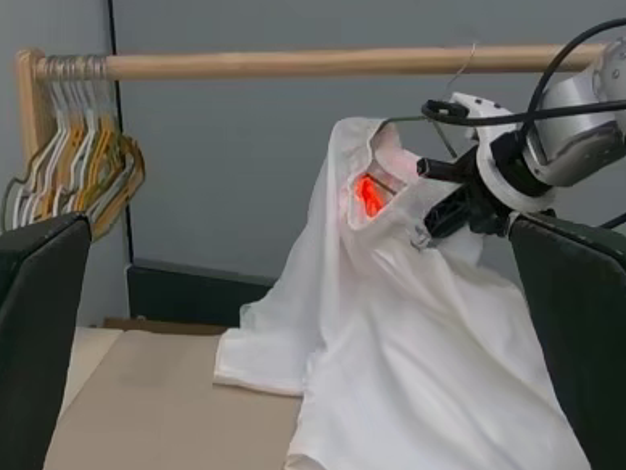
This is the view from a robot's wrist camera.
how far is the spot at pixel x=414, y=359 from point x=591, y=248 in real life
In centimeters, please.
roughly 52.8 cm
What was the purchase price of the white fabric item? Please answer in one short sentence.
The purchase price cannot be determined from the photo.
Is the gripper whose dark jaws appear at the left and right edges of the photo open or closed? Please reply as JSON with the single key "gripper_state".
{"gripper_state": "open"}
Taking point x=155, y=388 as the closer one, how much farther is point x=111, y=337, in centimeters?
roughly 9.8 cm
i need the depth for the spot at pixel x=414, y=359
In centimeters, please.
roughly 60.2 cm
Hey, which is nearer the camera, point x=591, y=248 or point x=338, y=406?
point x=591, y=248
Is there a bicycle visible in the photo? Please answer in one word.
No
